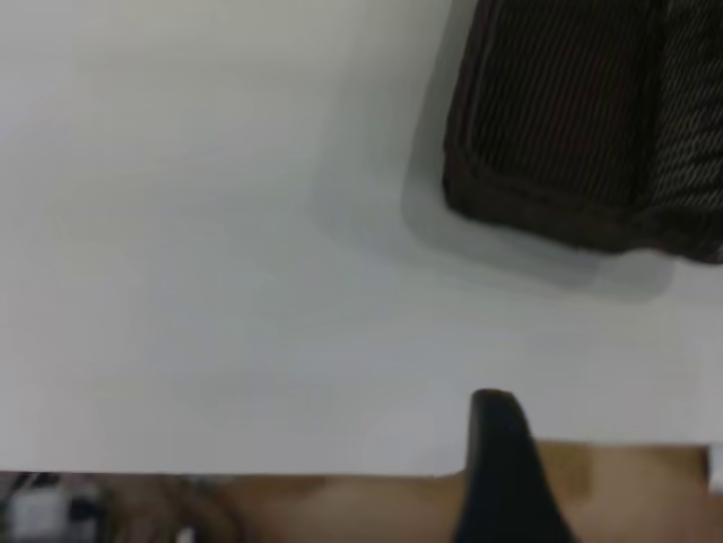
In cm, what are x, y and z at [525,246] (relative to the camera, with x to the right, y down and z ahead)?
(11.4, -2.5, 50.3)

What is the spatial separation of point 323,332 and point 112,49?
258mm

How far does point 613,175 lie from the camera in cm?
51.3

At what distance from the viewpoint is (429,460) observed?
17.86 inches

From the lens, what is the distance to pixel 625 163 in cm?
51.7

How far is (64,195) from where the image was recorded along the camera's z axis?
472 millimetres

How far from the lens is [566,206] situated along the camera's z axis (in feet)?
1.33

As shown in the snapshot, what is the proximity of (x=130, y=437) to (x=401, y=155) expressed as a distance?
0.879ft

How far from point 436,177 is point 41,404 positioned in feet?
1.00

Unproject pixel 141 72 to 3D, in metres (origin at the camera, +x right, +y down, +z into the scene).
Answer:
(-0.164, -0.149, 0.504)

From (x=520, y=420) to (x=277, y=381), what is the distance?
0.36 metres

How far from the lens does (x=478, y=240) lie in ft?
1.64

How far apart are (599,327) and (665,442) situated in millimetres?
88

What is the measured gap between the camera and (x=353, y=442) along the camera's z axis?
1.479 feet

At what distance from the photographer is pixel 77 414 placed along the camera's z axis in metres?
0.43

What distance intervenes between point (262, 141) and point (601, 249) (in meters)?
0.25

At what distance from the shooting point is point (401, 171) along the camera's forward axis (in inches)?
19.97

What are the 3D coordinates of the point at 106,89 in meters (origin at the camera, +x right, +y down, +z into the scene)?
(-0.187, -0.135, 0.497)
